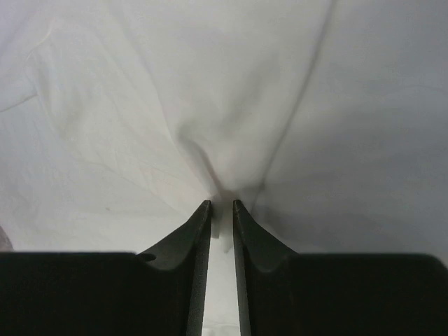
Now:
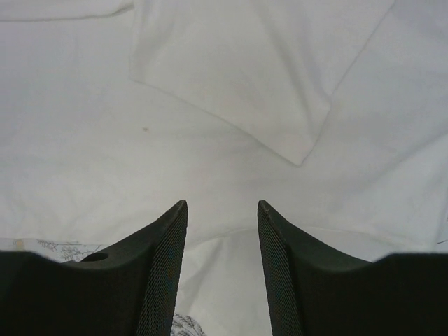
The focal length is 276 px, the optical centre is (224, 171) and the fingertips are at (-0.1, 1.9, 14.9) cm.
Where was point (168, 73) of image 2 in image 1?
[97, 149]
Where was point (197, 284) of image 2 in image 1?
out of view
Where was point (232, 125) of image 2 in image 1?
[170, 206]
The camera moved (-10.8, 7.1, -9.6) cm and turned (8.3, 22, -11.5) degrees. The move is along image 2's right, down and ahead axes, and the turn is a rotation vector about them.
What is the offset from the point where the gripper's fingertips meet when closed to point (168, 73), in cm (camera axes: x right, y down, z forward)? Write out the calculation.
Match in image 1: (97, 149)
Lens distortion: small
Corrected for the turn = (97, 149) rotated by (-8.3, -22, 11.5) degrees = (-60, 143)
Parallax in x = -60 - 168 = -228 px
Pixels from centre = -60 - 224 = -284 px
Depth = (focal length · move right - pixels from centre · move ahead) / parallax = (276 · (-10.8) - (-284) · (-9.6)) / (-228) = (-2980.8 - 2726.4) / (-228) = -5707.2 / (-228) = 25.0 cm
Right of the camera = (x - centre x) · depth / focal length = (168 - 224) · 25.0 / 276 = -5.1 cm
Down from the camera = (y - centre y) · depth / focal length = (73 - 171) · 25.0 / 276 = -8.9 cm
From the fingertips = (right, down, depth) - fingertips = (-5.1, -8.9, 25.0) - (-0.1, 1.9, 14.9) = (-5.0, -10.8, 10.1) cm
Between the fingers? no
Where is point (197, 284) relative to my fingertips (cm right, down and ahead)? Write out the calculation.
Match in image 1: out of view, so can't triangulate
Depth ≈ 28.1 cm
Right of the camera = (x - centre x) · depth / focal length = (197 - 224) · 28.1 / 276 = -2.7 cm
Down from the camera = (y - centre y) · depth / focal length = (284 - 171) · 28.1 / 276 = 11.5 cm
From the fingertips = (right, down, depth) - fingertips = (-2.7, 11.5, 28.1) - (-0.1, 1.9, 14.9) = (-2.6, 9.6, 13.2) cm
Between the fingers? no
